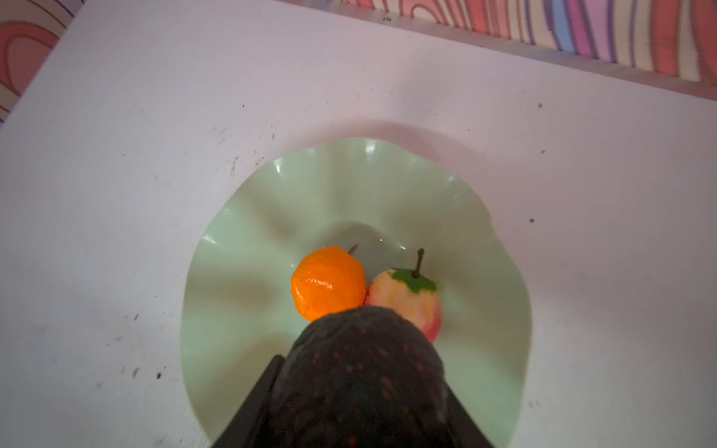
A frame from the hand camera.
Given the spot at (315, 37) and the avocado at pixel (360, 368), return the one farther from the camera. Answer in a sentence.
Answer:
From the camera's viewpoint, the farther of the spot at (315, 37) and the avocado at pixel (360, 368) is the spot at (315, 37).
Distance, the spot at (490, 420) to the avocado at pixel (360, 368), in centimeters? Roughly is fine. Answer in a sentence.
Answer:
distance from the spot at (490, 420) to the avocado at pixel (360, 368) is roughly 15 cm
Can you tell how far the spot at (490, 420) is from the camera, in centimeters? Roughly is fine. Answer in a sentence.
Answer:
The spot at (490, 420) appears at a camera distance of 15 cm.
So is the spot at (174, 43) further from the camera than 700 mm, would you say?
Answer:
No
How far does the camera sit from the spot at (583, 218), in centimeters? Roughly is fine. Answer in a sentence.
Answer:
The spot at (583, 218) has a depth from the camera of 22 cm.
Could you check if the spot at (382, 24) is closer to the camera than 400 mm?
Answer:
Yes
